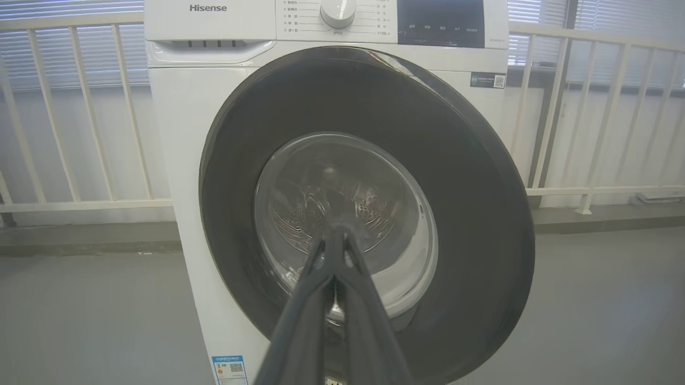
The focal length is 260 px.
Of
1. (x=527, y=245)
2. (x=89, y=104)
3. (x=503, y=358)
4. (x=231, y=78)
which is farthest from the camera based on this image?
(x=89, y=104)

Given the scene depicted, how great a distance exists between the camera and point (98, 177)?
3.419 ft

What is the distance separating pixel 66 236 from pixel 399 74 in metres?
1.514

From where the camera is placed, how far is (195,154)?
40.4 cm

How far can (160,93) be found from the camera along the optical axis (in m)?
0.382

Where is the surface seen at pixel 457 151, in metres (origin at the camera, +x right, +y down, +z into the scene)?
(0.111, -0.035, 0.253)

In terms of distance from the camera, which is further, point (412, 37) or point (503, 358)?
point (503, 358)

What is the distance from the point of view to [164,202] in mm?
1067

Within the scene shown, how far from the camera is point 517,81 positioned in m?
1.158

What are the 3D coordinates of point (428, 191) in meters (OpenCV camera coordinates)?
(0.095, 0.005, 0.288)

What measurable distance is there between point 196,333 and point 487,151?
82.3cm

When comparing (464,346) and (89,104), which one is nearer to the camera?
(464,346)

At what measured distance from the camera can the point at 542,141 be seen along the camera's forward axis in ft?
4.109

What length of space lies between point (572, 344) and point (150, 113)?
60.89 inches

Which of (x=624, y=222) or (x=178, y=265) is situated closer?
(x=178, y=265)

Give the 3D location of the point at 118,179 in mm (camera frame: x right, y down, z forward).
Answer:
(-919, -32, 1055)

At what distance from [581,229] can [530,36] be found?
37.62 inches

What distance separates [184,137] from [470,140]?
39.2 cm

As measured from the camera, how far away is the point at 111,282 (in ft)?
2.917

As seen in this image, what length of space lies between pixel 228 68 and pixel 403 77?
276mm

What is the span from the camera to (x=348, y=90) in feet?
0.899

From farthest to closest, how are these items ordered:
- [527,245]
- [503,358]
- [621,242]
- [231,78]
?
[621,242]
[503,358]
[231,78]
[527,245]

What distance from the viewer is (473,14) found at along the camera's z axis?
0.416 metres
